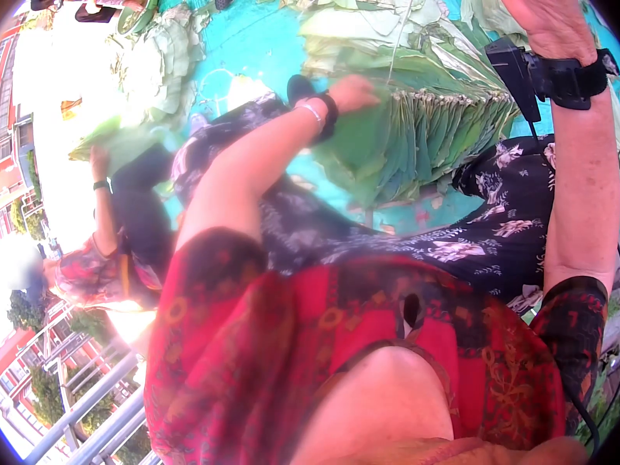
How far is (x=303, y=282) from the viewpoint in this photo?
0.24m

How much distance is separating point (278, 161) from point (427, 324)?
26.5 cm

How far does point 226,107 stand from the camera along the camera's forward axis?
0.81 meters

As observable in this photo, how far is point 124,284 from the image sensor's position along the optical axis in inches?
26.99

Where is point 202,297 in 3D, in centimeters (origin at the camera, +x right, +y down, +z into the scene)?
(-8.6, 5.2, 17.3)

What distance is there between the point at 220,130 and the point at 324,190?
476 millimetres

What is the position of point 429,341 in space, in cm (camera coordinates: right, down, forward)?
(10.3, 9.3, 17.0)

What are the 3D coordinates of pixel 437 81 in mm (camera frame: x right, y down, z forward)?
(312, -367, 435)

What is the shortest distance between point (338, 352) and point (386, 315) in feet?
0.19

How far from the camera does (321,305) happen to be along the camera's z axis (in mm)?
207

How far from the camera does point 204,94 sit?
0.82 meters

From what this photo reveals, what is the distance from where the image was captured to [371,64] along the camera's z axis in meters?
0.49

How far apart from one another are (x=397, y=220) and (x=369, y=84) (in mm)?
451

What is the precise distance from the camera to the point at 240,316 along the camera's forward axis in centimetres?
14.9

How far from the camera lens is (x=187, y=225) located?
24.4 cm

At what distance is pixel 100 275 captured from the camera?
0.57 m
